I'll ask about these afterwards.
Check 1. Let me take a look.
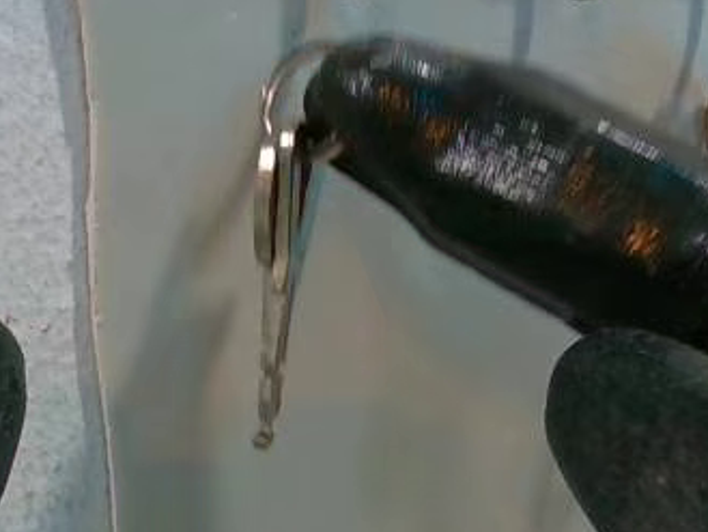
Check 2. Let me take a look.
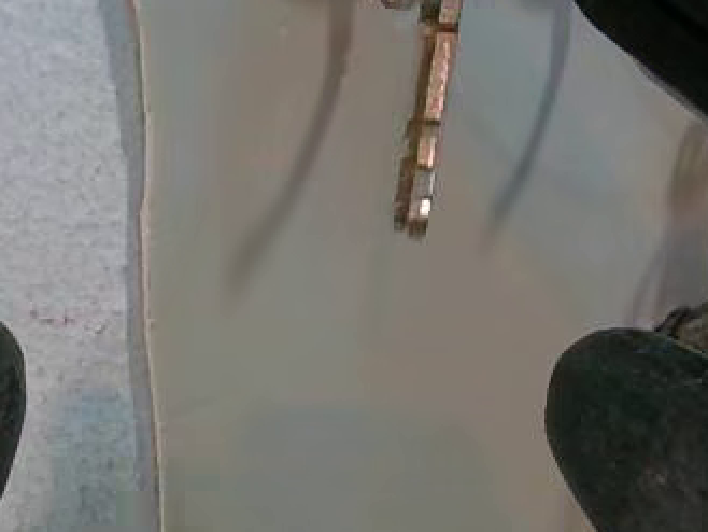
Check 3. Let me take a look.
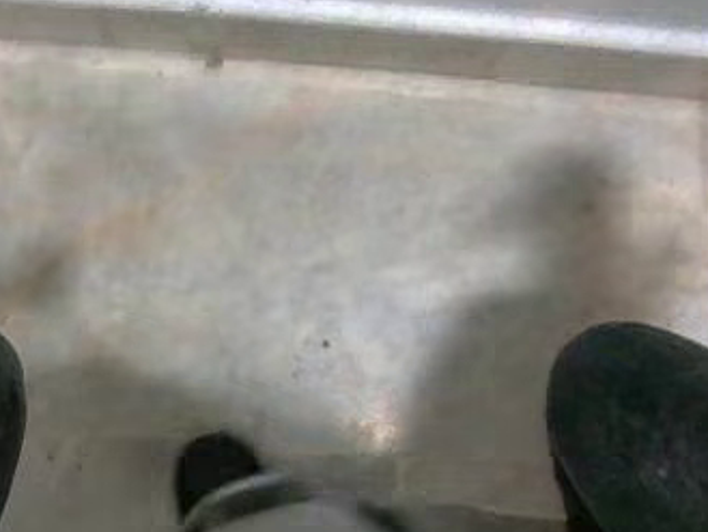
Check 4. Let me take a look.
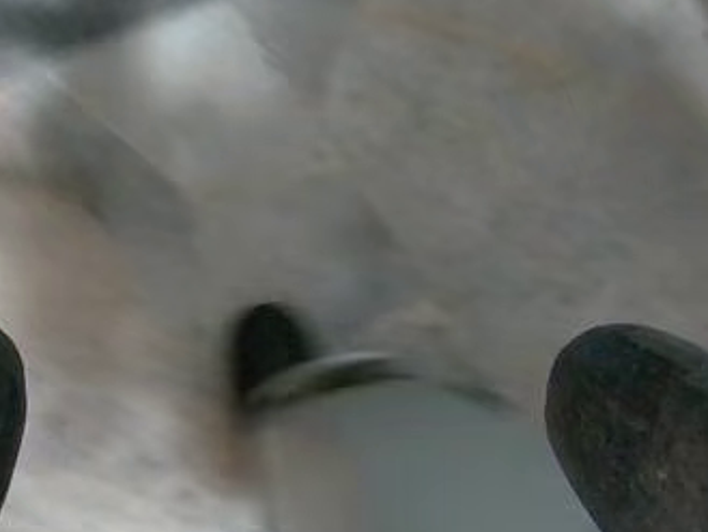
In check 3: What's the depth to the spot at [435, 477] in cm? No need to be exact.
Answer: 66 cm
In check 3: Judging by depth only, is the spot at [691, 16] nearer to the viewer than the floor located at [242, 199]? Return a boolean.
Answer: true
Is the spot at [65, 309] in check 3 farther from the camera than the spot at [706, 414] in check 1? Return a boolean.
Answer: true
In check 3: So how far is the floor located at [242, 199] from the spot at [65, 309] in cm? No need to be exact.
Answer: 15 cm
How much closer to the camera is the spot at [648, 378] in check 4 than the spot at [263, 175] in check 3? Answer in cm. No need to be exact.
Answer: 56 cm
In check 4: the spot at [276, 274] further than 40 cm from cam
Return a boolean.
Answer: true
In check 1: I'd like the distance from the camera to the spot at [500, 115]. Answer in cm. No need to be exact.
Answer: 13 cm
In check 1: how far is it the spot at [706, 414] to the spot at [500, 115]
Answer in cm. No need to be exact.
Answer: 6 cm
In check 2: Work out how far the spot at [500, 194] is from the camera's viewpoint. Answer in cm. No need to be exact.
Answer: 20 cm
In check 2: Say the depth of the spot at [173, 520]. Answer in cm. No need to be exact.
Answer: 17 cm
